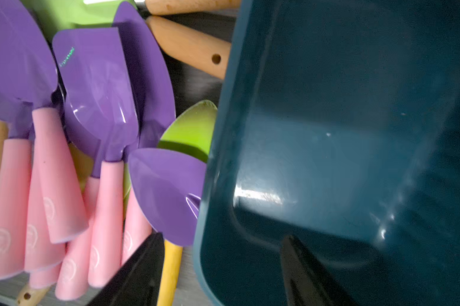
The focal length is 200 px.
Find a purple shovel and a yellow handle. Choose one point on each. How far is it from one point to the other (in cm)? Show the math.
Purple shovel: at (88, 51), depth ≈ 15.3 cm
Yellow handle: at (199, 49), depth ≈ 13.3 cm
Difference across the image ≈ 8.8 cm
Depth difference = 15.3 - 13.3 = 2.0 cm
Distance = √(difference across the image² + depth difference²) = √(8.8² + 2.0²) = 9.0 cm
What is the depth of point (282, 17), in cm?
14.7
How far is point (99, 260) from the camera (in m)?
0.169
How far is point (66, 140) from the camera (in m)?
0.183
